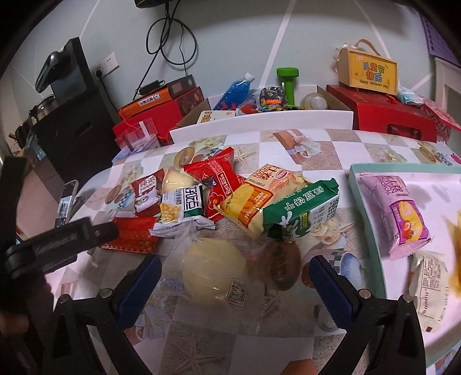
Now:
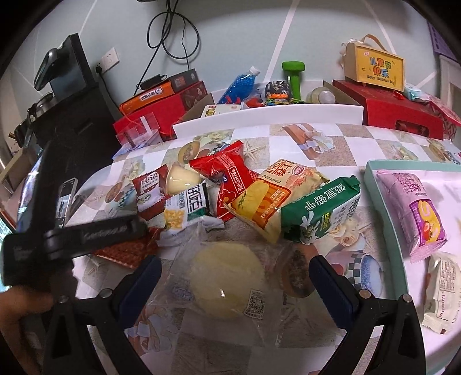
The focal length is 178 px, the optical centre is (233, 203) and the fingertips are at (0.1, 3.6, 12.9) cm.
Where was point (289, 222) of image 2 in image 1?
[269, 221]
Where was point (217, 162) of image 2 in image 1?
[208, 168]
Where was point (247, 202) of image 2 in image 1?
[234, 203]
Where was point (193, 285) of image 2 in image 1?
[185, 277]
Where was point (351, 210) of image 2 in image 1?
[330, 211]
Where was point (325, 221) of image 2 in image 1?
[304, 220]
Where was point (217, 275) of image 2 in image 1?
[205, 267]
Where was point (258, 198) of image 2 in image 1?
[243, 199]
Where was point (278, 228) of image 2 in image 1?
[260, 227]
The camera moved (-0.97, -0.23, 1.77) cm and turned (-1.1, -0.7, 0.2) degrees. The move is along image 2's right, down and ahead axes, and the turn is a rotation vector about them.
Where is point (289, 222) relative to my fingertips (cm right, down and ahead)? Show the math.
Match in image 1: (269, 221)
Lens distortion: small
Without the rotation = (269, 221) rotated by (1.1, 0.7, -0.2) degrees = (271, 217)
Disparity in x = 271 - 289 = -18 px
Pixels from centre = 271 - 233 = 38 px
Depth = (focal length * move right - pixels from centre * move ahead) / disparity = (178 * (-0.97) - 38 * 1.77) / (-18) = (-172.66 - 67.26) / (-18) = -239.92 / (-18) = 13.3 cm
Right of the camera ≈ 4.4 cm
Down from the camera ≈ 1.5 cm
From the fingertips = (right, down, depth) - fingertips = (4.4, 1.5, 13.3) - (0.1, 3.6, 12.9) = (4.3, -2.1, 0.4) cm
Would closing now pinch that exact spot? no
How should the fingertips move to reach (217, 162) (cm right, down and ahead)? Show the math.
Match in image 1: (208, 168)
Lens distortion: small
Without the rotation = (208, 168) rotated by (1.1, 0.7, -0.2) degrees = (210, 165)
Disparity in x = 210 - 217 = -7 px, too small to triangulate
Depth ≈ 17.4 cm
Right of the camera = (x - centre x) * depth / focal length = (217 - 233) * 17.4 / 178 = -1.6 cm
Down from the camera = (y - centre y) * depth / focal length = (162 - 203) * 17.4 / 178 = -4.0 cm
From the fingertips = (right, down, depth) - fingertips = (-1.6, -4.0, 17.4) - (0.1, 3.6, 12.9) = (-1.7, -7.6, 4.5) cm
Would closing now pinch that exact spot? no
